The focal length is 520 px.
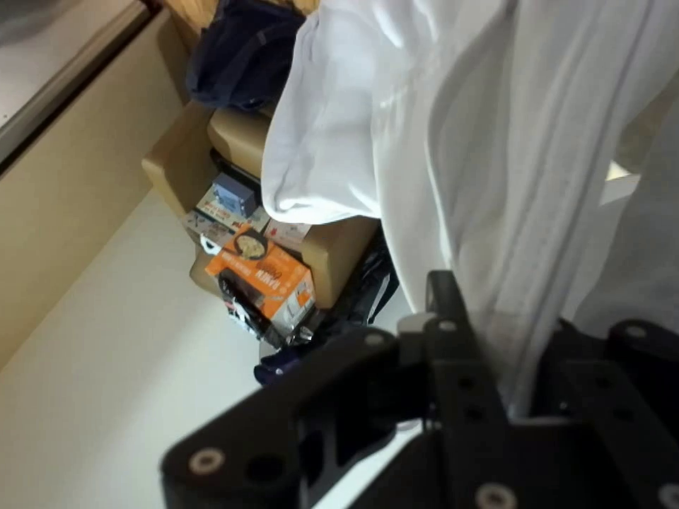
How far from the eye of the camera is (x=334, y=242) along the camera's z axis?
163.6 cm

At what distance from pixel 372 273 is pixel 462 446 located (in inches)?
74.28

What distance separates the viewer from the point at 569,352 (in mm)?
115

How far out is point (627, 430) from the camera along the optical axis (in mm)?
81

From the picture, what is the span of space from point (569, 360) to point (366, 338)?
0.145ft

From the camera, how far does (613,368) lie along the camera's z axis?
9.9 cm

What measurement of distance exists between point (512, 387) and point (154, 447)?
1.902 meters

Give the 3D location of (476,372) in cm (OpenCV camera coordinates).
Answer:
(2.7, 2.3, 10.1)

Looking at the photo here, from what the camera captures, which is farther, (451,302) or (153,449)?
(153,449)

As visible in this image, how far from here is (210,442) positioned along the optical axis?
0.090 metres

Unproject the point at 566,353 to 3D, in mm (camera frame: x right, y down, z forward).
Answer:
(51, 23, 115)

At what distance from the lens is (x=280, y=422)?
95 millimetres

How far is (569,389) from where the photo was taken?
0.310 ft

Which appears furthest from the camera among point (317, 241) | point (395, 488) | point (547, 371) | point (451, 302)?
point (317, 241)

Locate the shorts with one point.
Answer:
[480,141]

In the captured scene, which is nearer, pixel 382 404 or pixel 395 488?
pixel 395 488

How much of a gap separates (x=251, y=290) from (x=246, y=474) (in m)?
1.603

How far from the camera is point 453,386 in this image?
9.6 centimetres
